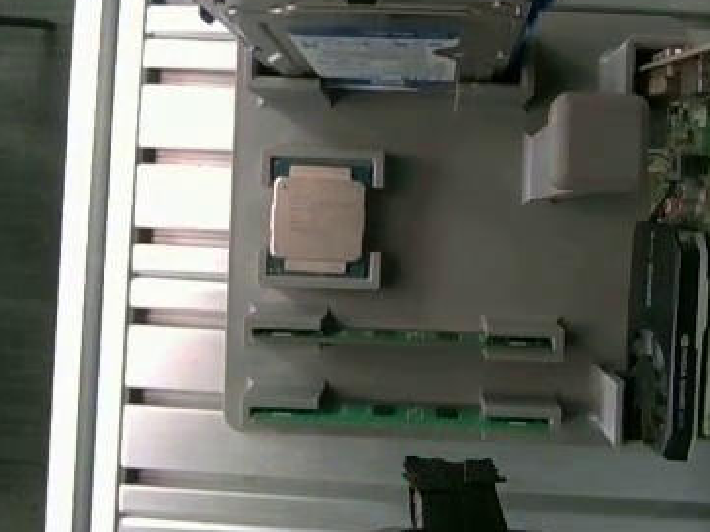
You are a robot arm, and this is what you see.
The depth of the surface at (709, 315) is 28.7 cm.
Relative to the camera, the surface at (167, 311) sits at a depth of 39.8 cm.
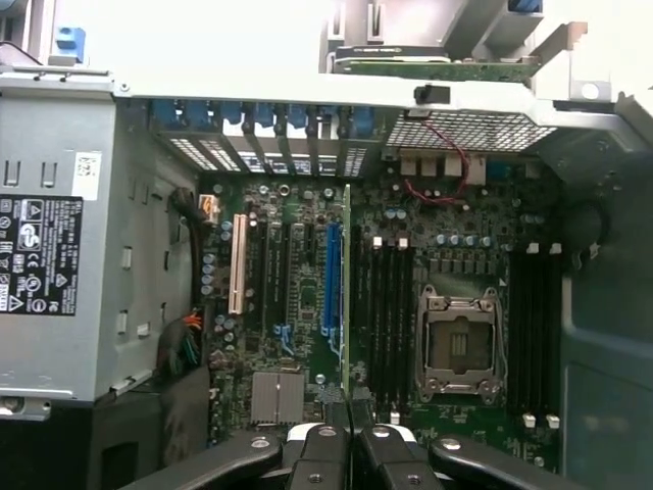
The depth of the surface at (37, 95) is 21.8 cm.
Relative to the camera, the surface at (441, 445) sits at a depth of 9.0 cm.
